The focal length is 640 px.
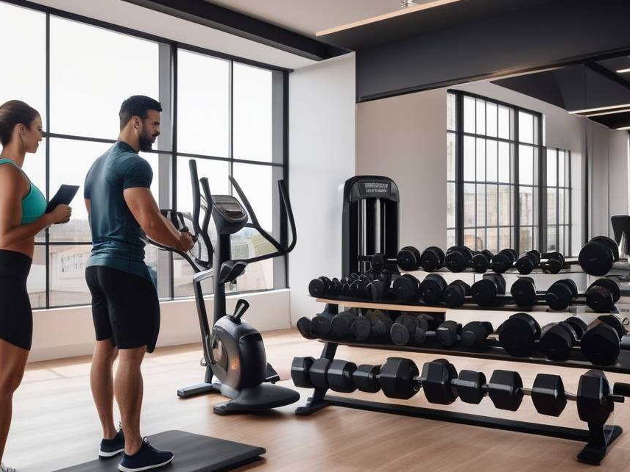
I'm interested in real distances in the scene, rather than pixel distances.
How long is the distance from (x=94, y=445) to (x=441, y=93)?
480 centimetres

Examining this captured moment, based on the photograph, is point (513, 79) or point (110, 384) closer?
point (110, 384)

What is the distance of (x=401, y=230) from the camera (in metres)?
6.35

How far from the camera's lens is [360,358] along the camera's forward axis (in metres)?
5.10

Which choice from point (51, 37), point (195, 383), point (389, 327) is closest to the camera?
point (389, 327)

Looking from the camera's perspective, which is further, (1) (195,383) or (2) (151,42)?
(2) (151,42)

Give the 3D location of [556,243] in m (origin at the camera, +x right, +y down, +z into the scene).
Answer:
(1.97, 0.06, 5.22)

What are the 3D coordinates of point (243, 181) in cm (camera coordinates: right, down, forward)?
(-75, -57, 665)

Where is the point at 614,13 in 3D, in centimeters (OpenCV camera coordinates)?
(212, -158, 457)

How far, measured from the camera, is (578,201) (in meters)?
5.19

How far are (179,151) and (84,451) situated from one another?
3756mm

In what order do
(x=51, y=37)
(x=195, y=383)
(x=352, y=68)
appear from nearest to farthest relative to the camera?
(x=195, y=383) → (x=51, y=37) → (x=352, y=68)

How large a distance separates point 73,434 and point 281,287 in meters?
4.04

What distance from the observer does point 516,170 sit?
5.79m

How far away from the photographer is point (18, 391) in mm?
3835

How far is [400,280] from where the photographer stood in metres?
3.19

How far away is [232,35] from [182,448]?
13.3 feet

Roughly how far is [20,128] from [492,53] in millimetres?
4035

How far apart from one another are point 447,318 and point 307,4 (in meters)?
3.17

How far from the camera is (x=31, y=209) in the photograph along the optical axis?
219 centimetres

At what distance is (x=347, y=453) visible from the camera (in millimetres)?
2702

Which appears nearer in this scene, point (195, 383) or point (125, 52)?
point (195, 383)

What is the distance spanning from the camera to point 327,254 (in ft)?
21.4
